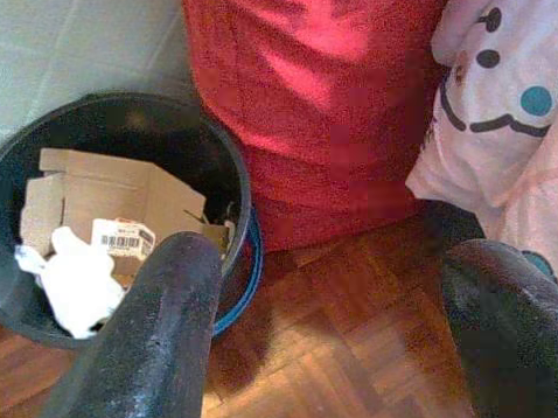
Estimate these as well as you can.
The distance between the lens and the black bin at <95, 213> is 625 mm.
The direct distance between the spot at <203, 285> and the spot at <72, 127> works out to 552 mm.
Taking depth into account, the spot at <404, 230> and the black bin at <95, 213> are 477 mm apart.
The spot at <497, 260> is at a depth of 85 mm.
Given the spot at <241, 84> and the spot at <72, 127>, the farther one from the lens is the spot at <72, 127>.
